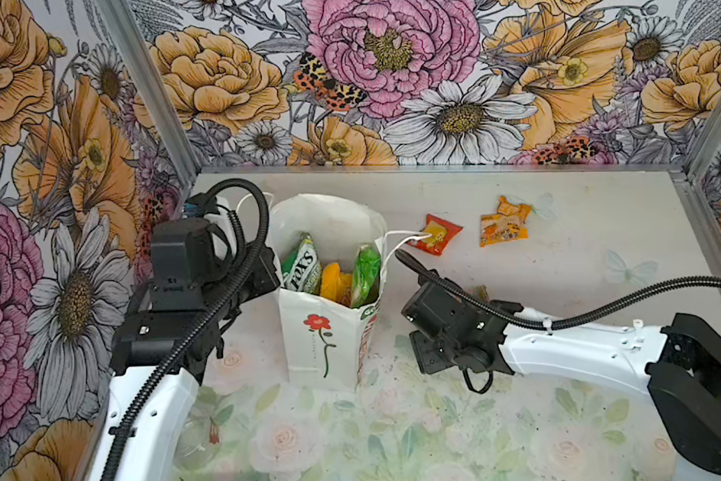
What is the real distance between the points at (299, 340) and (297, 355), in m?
0.04
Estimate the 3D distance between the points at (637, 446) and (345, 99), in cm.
84.3
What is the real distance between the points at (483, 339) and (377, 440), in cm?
34.3
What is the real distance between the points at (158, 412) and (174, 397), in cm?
1.7
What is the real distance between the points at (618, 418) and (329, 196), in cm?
59.7
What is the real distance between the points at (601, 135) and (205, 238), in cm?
94.1
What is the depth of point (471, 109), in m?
1.14
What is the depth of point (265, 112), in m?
1.15
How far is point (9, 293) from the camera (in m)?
0.72
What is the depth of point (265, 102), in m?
1.12
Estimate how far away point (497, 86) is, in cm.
109.8
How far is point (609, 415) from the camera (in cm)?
87.2
